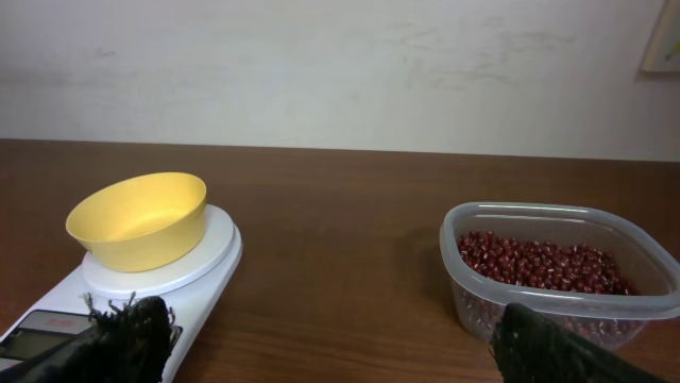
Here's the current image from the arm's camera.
lateral gap to the red-brown beans at (542, 264):
6.8 inches to the right
lateral correction for the white scale at (207, 267):
4.7 inches to the left
fingertip plane to the pale-yellow bowl at (139, 217):
9.8 inches
measured depth of the white scale at (207, 267):
12.5 inches
the pale-yellow bowl at (139, 217) offset from gripper (L/R):
8.4 inches to the left
